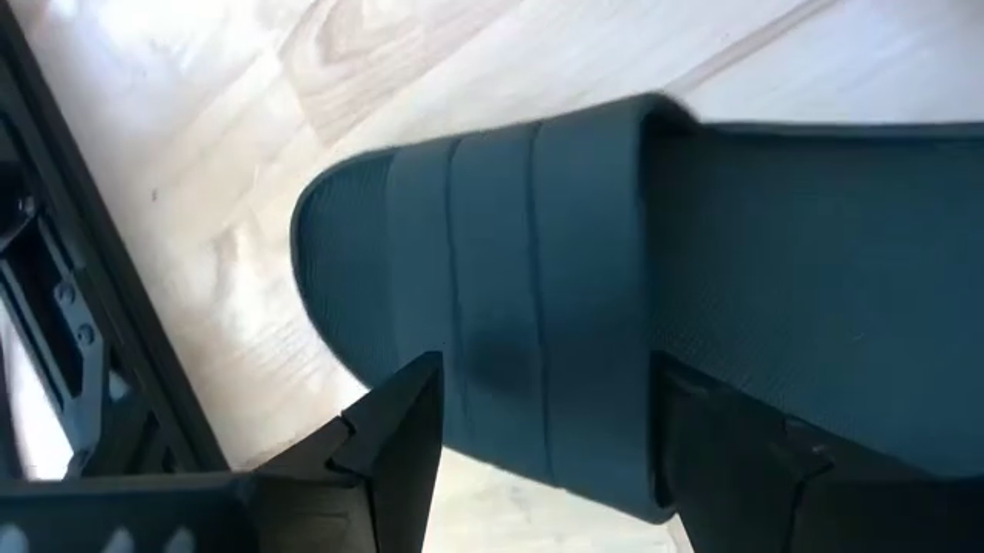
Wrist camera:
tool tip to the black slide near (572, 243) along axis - 0.5 cm.
